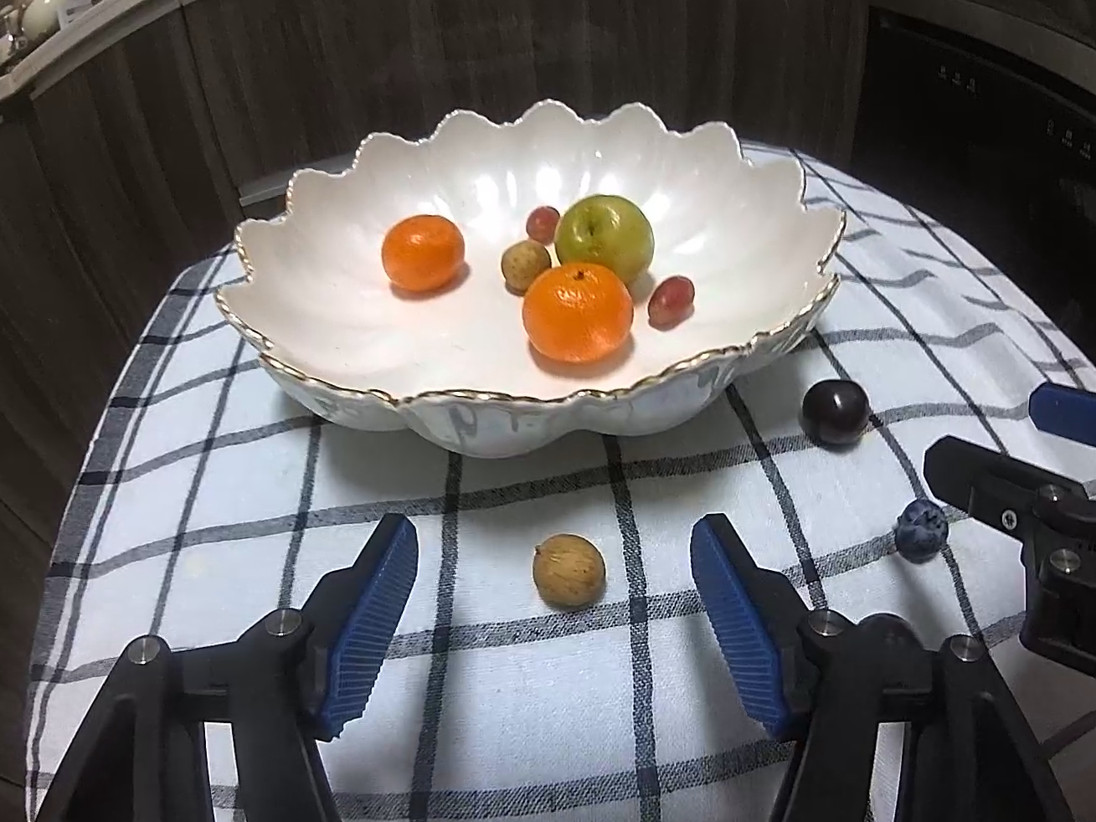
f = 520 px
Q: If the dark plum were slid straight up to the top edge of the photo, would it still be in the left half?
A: no
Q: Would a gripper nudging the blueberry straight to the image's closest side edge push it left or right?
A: right
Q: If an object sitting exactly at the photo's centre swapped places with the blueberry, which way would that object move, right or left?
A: right
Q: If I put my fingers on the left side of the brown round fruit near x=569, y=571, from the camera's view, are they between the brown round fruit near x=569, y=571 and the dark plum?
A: no
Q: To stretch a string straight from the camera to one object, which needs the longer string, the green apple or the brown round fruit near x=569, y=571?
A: the green apple
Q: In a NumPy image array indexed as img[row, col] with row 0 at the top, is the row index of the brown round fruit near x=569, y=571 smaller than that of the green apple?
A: no
